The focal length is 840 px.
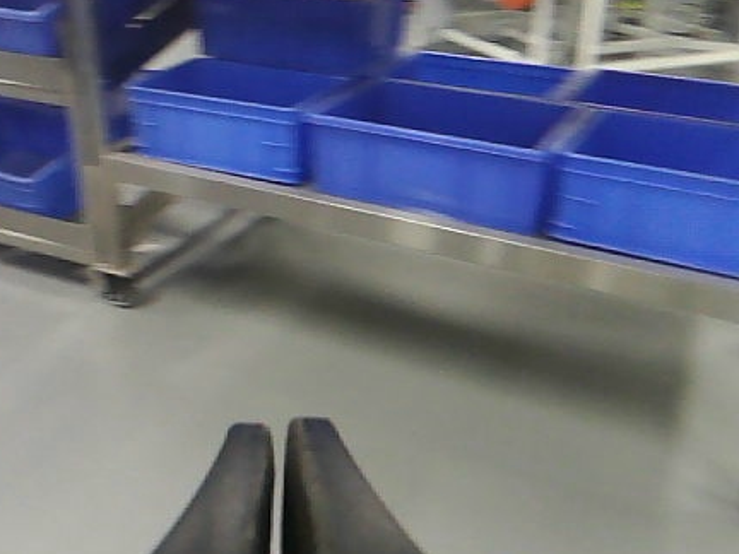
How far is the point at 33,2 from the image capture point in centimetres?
211.1

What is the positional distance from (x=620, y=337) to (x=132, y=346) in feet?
3.662

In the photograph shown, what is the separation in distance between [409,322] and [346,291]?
0.207 metres

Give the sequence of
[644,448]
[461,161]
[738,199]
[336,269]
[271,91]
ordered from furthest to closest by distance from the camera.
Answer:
[336,269] → [271,91] → [644,448] → [461,161] → [738,199]

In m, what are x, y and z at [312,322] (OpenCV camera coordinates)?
(-0.136, 0.109, 2.016)

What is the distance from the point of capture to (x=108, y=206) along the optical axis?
6.288 ft

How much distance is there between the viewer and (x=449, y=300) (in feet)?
7.044

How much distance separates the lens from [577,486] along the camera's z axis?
1.554m

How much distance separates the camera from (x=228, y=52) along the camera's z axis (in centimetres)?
206.6

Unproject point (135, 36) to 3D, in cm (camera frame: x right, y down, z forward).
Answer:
(-55.3, -57.2, 196.5)

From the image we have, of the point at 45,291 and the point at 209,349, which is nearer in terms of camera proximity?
the point at 209,349

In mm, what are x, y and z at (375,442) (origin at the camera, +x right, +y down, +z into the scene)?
(11, 315, 1625)

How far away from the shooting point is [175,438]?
62.89 inches

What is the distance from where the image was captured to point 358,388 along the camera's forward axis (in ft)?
5.826

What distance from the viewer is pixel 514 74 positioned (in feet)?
6.742

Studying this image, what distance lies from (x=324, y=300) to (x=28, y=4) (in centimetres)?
108.5

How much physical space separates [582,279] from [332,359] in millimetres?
613

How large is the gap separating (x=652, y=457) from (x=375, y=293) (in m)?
0.779

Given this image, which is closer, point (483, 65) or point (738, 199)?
point (738, 199)

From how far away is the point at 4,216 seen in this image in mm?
2085

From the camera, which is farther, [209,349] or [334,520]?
[209,349]

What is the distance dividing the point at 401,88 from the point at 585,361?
729 mm

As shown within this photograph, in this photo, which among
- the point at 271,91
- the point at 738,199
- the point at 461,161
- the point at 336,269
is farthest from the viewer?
the point at 336,269
